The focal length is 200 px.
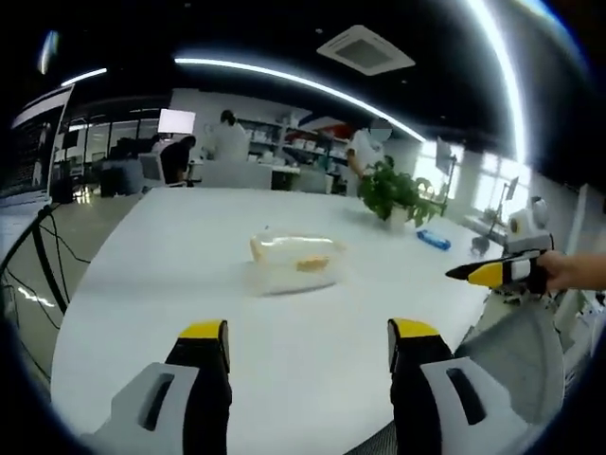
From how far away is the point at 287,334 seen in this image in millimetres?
266

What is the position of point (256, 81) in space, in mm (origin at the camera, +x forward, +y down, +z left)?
(3618, -3367, 1221)

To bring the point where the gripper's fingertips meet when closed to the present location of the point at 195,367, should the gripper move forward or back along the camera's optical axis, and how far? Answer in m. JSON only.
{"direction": "back", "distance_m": 0.069}

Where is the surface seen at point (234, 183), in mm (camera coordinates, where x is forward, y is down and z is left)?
(1118, -261, 444)

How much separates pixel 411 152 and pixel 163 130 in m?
5.598

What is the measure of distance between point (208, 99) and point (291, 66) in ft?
7.040

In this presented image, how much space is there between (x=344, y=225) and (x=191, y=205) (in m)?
0.634

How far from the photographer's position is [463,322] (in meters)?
0.314

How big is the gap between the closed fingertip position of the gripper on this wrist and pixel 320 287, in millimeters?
278

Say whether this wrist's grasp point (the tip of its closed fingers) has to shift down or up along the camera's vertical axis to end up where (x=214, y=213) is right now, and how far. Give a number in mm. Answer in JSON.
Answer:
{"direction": "up", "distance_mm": 100}

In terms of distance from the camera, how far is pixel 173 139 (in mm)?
2178

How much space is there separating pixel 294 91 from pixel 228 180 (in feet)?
14.523

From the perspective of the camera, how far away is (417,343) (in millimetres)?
74

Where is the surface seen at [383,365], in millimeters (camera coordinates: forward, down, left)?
(226, 199, -107)

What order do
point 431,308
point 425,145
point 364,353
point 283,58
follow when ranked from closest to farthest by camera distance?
point 364,353, point 431,308, point 283,58, point 425,145

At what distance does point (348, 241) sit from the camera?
0.660 meters

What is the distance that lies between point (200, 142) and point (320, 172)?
307.1 cm

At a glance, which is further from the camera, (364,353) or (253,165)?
(253,165)

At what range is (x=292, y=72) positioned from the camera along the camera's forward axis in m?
2.849

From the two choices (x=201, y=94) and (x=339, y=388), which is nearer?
(x=339, y=388)

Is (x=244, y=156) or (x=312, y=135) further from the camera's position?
(x=312, y=135)

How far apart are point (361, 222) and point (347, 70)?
3.292 metres

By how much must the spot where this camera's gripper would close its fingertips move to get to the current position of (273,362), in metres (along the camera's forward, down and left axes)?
(0.090, 0.123, 0.044)

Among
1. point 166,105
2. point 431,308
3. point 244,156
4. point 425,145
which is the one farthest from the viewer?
point 425,145

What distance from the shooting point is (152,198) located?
0.702m

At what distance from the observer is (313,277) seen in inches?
14.55

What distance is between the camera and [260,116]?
4283 millimetres
